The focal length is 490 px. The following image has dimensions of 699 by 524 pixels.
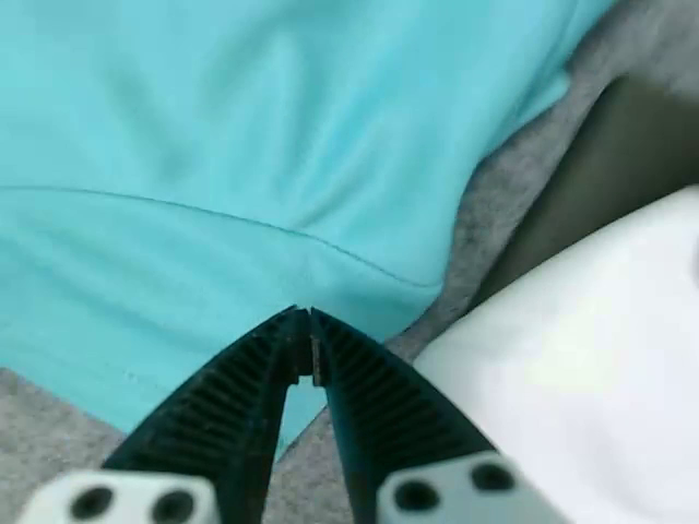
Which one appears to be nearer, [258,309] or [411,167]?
[411,167]

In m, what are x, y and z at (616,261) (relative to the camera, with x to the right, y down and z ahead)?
(0.064, 0.001, 0.117)

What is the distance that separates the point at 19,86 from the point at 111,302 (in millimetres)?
62

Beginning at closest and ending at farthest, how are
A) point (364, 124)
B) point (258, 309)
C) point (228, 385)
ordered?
point (228, 385)
point (364, 124)
point (258, 309)

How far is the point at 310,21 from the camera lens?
119mm

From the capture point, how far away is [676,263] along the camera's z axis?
114 mm

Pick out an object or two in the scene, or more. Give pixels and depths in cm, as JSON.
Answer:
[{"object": "folded white shirt", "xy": [568, 382], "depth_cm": 11.8}, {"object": "teal shirt", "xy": [220, 143], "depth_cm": 13.0}]

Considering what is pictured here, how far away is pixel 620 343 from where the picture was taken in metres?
0.116

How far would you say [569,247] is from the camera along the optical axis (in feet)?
0.421

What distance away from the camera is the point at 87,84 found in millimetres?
124

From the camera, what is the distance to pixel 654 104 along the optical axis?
0.119 m

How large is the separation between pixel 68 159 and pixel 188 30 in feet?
0.155

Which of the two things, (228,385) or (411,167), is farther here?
(411,167)

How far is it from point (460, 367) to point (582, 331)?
0.097ft

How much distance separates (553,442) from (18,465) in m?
0.174

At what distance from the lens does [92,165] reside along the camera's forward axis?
0.131 m

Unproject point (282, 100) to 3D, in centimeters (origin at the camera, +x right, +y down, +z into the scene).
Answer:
(-1.5, -3.9, 12.5)

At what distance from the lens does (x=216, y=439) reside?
87mm
